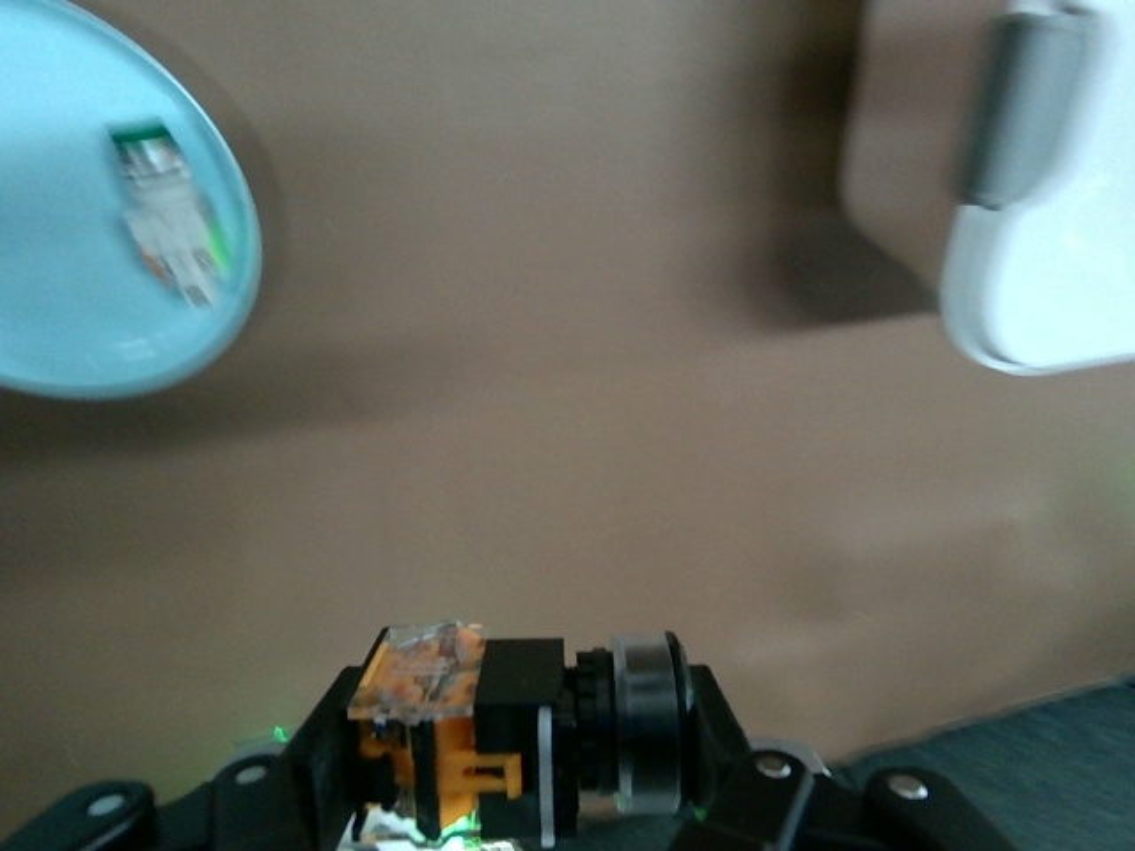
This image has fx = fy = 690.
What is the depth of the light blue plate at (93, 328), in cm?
33.4
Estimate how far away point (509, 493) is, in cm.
48.1
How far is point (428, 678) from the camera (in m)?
0.134
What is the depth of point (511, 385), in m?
0.436
